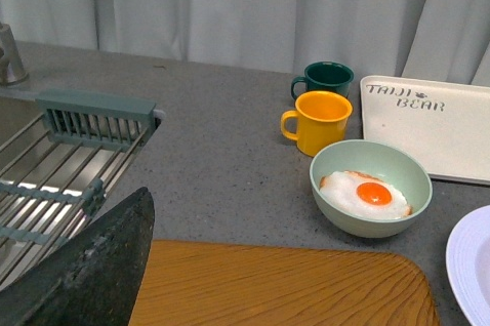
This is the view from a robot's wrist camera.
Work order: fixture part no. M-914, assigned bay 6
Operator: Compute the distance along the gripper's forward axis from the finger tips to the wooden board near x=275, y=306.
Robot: 15.5 cm
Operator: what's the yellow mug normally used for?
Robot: It's normally used for drinking beverages like coffee or tea.
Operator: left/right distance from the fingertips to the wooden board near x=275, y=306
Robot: Left 1.7 cm
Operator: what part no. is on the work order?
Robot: The part number is M-914.
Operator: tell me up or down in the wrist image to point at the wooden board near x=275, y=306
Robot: Down
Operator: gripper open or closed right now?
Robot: Can't tell from this photo, since only one dark finger-like part shows at the lower left.
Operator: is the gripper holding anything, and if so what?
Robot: No object can be seen held by the gripper.
